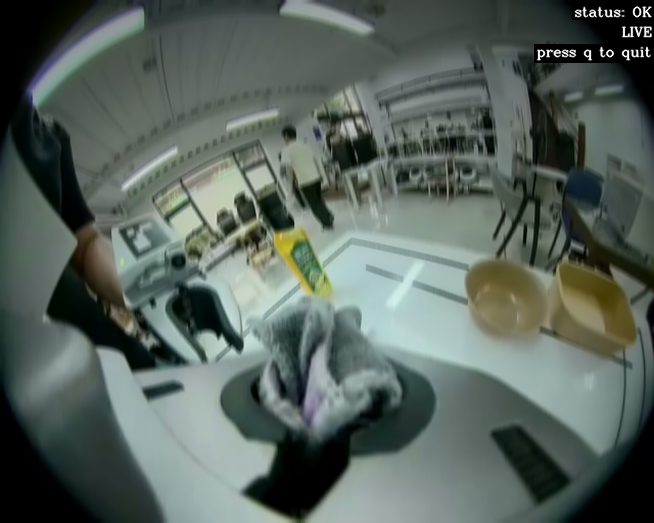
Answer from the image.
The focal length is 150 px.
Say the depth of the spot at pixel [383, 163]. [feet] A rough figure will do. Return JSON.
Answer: {"value_ft": 7}
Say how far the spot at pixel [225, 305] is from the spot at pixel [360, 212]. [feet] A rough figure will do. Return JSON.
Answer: {"value_ft": 10}
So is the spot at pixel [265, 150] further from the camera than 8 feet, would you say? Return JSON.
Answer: {"value": true}
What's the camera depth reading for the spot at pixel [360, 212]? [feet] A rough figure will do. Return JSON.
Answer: {"value_ft": 9}
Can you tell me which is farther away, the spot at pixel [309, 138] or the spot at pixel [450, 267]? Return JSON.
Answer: {"value": "spot at pixel [309, 138]"}
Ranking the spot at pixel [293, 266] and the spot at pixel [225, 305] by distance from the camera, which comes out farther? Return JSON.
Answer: {"value": "spot at pixel [293, 266]"}
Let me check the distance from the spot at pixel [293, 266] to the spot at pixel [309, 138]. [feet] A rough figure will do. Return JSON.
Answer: {"value_ft": 20}
